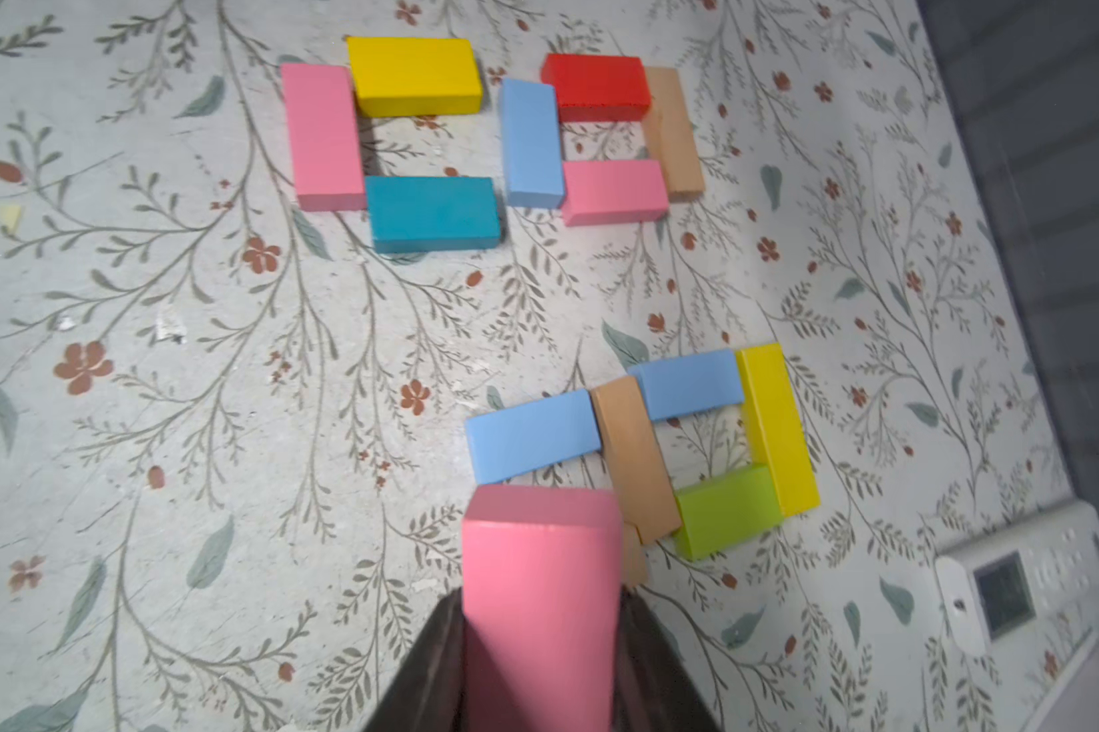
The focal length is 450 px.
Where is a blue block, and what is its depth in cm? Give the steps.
Pixel: (527, 437)
Edges: (470, 453), (594, 421)
Apparent size = √((594 - 470)² + (453 - 421)²) = 128 px
Real size ≈ 6.1 cm
Depth = focal length · real size / apparent size = 450 · 6.1 / 128 = 21.4 cm
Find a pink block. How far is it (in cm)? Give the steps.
Pixel: (540, 537)
Edges: (466, 628), (616, 628)
Apparent size = 616 - 466 = 150 px
Real size ≈ 2.7 cm
Depth = focal length · real size / apparent size = 450 · 2.7 / 150 = 8.1 cm
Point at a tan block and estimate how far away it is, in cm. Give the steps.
Pixel: (629, 445)
Edges: (609, 469), (661, 452)
Apparent size = √((661 - 609)² + (469 - 452)²) = 55 px
Real size ≈ 2.8 cm
Depth = focal length · real size / apparent size = 450 · 2.8 / 55 = 22.9 cm
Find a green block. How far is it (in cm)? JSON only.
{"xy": [727, 507], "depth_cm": 23.4}
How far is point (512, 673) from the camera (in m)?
0.081
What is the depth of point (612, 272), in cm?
25.3
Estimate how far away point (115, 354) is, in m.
0.177
